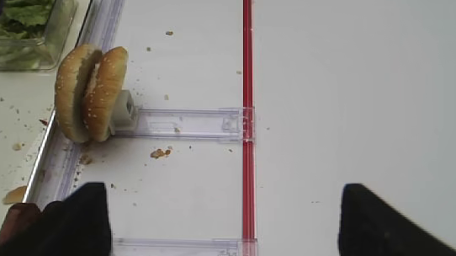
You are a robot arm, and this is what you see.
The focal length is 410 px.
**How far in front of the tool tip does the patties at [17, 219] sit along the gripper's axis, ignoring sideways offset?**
0.146 metres

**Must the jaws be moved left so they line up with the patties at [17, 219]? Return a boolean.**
true

